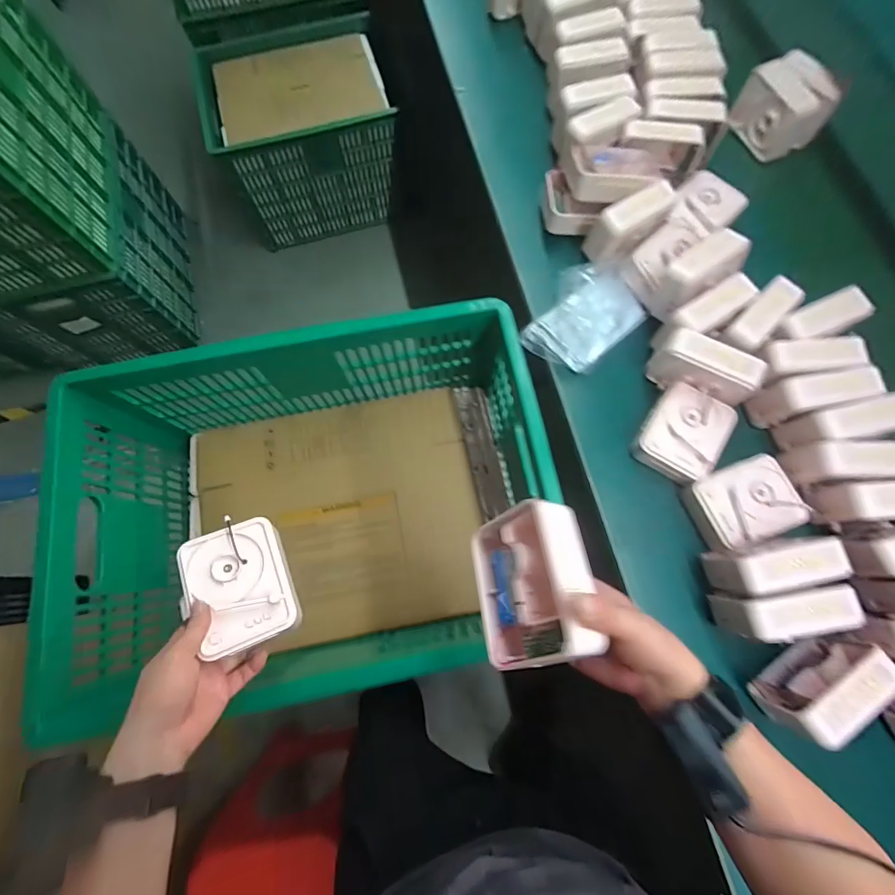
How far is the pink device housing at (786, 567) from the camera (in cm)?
52.2
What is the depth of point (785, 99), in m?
0.71
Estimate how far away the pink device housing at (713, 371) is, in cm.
60.6
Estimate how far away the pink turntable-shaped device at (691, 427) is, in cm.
60.4
